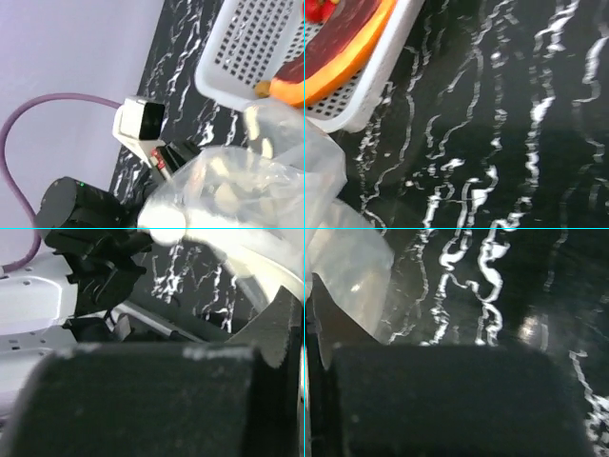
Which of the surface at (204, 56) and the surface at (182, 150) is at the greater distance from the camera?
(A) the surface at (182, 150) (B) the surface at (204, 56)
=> B
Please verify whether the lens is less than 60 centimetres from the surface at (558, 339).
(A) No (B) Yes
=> B
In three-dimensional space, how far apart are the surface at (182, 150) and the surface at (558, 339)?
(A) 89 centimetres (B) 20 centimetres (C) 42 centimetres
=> C
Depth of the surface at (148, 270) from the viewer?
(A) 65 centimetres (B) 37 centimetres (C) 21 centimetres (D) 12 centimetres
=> A
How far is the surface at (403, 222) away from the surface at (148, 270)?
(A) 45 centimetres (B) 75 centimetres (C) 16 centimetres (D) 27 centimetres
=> A
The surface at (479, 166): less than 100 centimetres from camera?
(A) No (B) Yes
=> B
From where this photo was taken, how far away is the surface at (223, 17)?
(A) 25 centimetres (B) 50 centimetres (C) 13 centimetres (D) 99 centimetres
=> B
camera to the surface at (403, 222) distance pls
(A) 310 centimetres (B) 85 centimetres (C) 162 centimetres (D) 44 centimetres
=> D
